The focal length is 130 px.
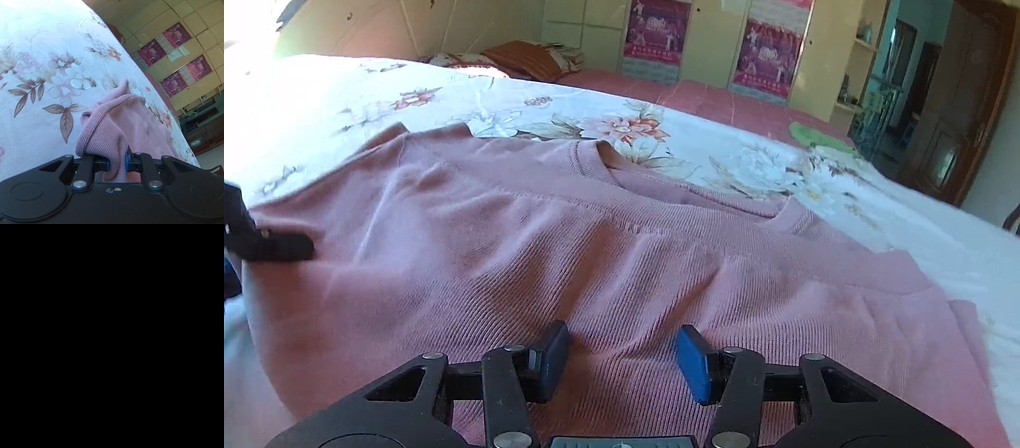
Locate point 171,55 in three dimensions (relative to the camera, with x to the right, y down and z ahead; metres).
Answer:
(1.089, -1.072, 2.062)

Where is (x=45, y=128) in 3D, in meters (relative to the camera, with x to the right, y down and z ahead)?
(-0.070, 0.016, 0.121)

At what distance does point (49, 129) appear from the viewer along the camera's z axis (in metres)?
0.124

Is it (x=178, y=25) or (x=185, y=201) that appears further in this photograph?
(x=178, y=25)

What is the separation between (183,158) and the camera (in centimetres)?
39.0

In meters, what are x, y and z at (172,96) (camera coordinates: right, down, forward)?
(1.228, -0.335, 2.402)

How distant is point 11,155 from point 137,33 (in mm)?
2584

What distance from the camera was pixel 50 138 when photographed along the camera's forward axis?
119mm

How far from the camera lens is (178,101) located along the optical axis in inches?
94.85

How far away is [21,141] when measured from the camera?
0.094 meters

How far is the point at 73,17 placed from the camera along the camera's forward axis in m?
0.300

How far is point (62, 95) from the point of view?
0.523 ft

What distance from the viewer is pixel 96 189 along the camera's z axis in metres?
0.055

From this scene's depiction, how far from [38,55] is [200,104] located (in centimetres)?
324.7

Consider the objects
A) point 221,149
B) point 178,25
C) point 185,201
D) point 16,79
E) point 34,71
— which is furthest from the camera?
point 221,149

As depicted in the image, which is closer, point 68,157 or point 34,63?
point 68,157

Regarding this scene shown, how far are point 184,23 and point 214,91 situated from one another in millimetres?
1644

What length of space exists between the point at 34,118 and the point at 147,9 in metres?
2.650

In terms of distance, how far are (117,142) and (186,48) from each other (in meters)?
2.543

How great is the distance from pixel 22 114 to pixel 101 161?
0.091m

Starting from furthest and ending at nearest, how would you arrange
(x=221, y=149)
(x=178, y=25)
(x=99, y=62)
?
1. (x=221, y=149)
2. (x=178, y=25)
3. (x=99, y=62)

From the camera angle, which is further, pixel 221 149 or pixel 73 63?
pixel 221 149

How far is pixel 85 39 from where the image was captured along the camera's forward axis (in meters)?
0.284
